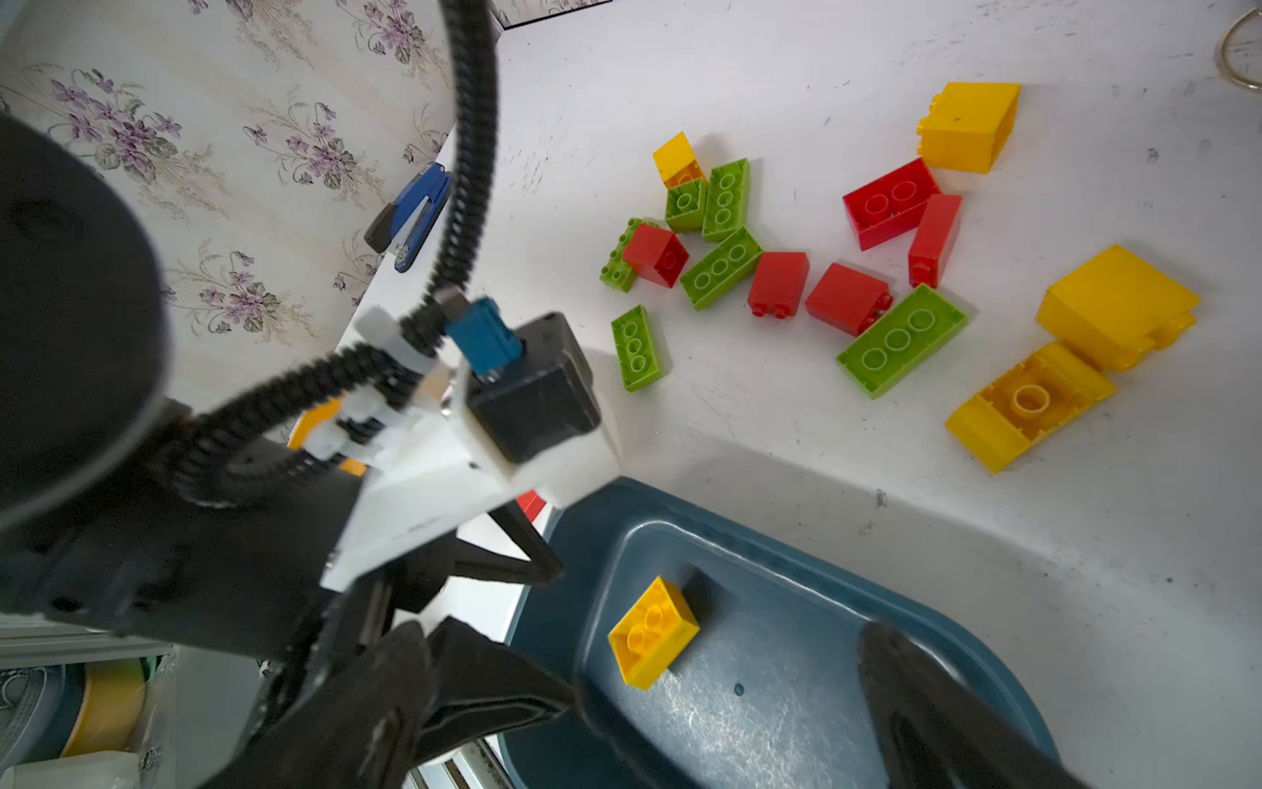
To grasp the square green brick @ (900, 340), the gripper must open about 3 cm.
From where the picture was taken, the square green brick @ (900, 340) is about 26 cm away.
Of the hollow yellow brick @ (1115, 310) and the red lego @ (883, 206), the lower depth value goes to the hollow yellow brick.
